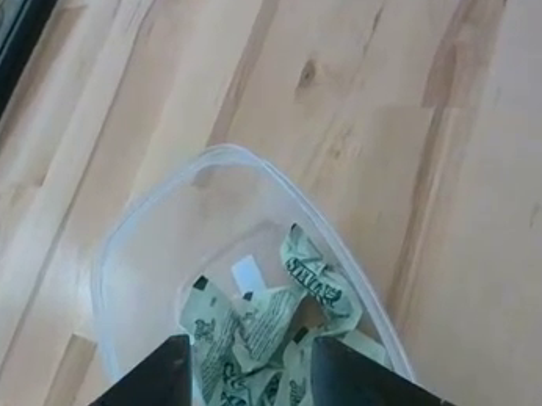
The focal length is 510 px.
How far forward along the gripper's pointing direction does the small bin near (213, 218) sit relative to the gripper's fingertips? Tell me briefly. Something like 6.0 in.
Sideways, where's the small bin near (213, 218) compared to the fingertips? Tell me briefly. About 0.3 in to the left.
